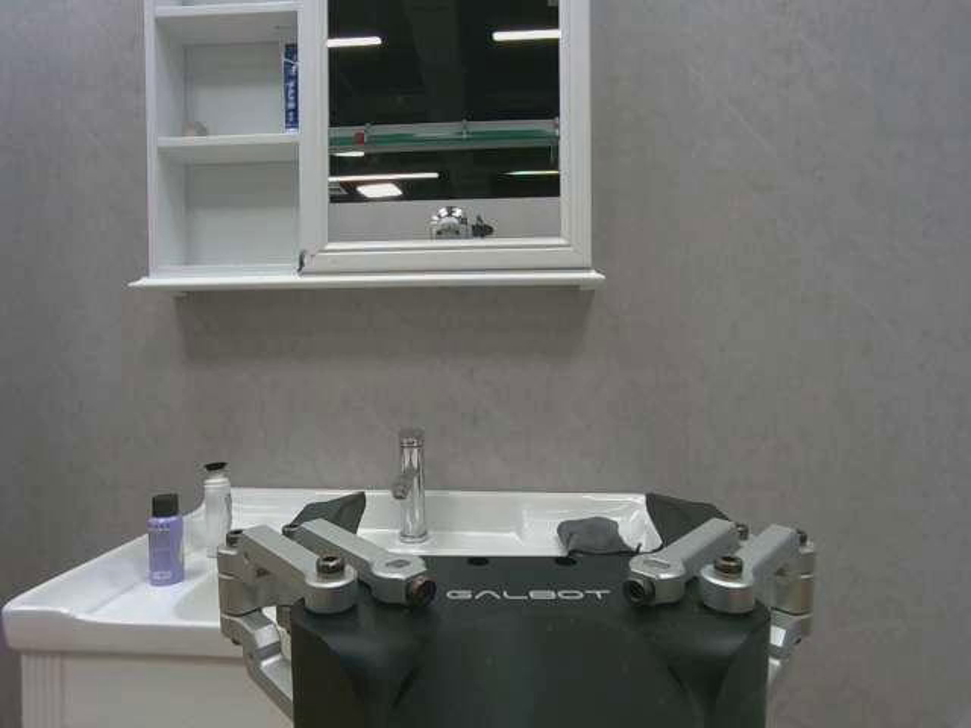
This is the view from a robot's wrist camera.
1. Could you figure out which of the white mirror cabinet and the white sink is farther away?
the white mirror cabinet
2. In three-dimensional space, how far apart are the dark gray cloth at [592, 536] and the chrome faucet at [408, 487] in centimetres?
approximately 29.0 cm
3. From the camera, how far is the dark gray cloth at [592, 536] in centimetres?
approximately 89.3 cm
